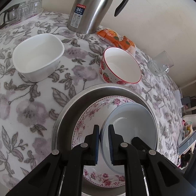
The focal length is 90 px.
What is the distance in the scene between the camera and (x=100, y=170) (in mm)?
131

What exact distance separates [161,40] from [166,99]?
1.053 ft

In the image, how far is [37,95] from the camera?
167mm

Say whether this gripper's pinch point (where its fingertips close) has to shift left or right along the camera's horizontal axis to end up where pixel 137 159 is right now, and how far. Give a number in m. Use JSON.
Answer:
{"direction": "right", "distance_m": 0.023}

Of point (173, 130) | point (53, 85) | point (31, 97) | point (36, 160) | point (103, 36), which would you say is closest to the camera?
point (36, 160)

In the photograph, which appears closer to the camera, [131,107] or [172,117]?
[131,107]

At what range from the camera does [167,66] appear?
294 millimetres

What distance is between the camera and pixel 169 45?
337mm

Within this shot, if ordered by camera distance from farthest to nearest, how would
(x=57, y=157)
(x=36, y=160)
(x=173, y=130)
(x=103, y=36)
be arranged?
(x=173, y=130)
(x=103, y=36)
(x=36, y=160)
(x=57, y=157)

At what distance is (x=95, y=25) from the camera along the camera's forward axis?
0.869 ft

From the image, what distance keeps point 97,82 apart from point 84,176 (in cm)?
20.7

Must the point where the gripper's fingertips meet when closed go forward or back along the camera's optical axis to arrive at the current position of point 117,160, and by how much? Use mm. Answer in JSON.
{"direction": "back", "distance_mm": 68}

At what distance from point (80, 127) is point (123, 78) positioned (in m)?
0.20

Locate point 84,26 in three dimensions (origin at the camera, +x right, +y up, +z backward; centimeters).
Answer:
(-5.1, 25.4, -25.4)

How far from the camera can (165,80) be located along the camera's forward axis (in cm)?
42.0

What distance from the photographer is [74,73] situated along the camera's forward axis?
0.714ft

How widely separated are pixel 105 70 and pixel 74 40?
0.16 metres

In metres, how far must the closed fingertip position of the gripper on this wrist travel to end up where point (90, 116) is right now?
0.04

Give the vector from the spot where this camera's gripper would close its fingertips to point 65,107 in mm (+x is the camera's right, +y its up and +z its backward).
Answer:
(-52, 29, 0)

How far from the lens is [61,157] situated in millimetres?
62

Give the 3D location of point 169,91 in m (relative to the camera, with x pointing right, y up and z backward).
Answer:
(0.387, 0.042, -0.395)

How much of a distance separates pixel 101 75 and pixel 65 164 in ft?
0.68

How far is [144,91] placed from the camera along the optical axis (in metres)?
0.29

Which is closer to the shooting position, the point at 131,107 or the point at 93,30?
the point at 131,107

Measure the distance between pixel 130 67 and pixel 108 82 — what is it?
0.289 ft

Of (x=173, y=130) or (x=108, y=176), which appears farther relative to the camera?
(x=173, y=130)

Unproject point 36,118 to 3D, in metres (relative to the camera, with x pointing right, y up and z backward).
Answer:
(-0.124, -0.039, -0.152)
